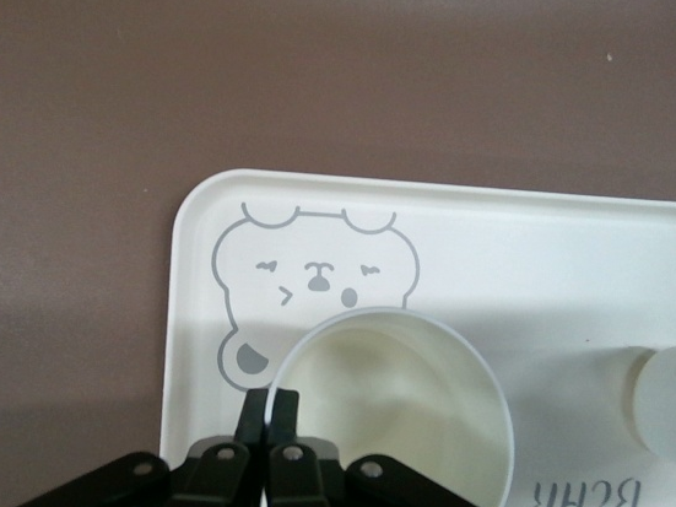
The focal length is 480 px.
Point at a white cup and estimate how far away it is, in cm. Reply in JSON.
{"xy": [660, 397], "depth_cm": 24.3}
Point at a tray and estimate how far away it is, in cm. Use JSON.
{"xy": [564, 287], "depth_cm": 25.3}
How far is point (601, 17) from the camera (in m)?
0.280
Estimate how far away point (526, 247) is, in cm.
25.2
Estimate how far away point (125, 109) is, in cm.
23.1
